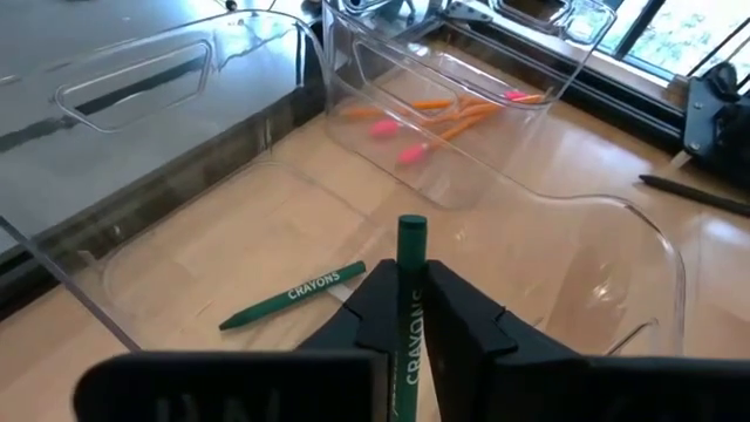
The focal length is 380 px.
fingertips to the black pen at <660, 183>: 37.1 centimeters
fingertips to the teal-green crayon at <308, 288>: 13.0 centimeters
